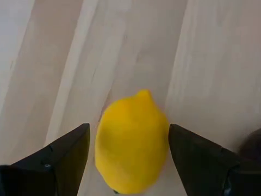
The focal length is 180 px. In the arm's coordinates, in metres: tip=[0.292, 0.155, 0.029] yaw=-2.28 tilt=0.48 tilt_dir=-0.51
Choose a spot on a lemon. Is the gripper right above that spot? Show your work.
Lemon: at (131, 142)
Going straight down, the gripper lands at: (131, 130)
Gap right in the image ≈ -0.001 m
Gap up in the image ≈ -0.007 m
Image right, in the arm's axes = (cos(yaw), sin(yaw)) = (cos(-2.28), sin(-2.28)) = (-0.651, -0.759)
Image up, in the arm's axes = (-sin(yaw), cos(yaw)) = (0.759, -0.651)
Move = gap right × image right + gap up × image up = -0.001 × (-0.651, -0.759) + (-0.007) × (0.759, -0.651) = (-0.005, 0.005) m
Goal = tip + move = (0.292, 0.155) + (-0.005, 0.005) = (0.287, 0.160) m
Distance to move = √((-0.005)² + 0.005²) = 0.007 m
Lined up (within 0.02 m)? 0.007 < 0.02, so yes
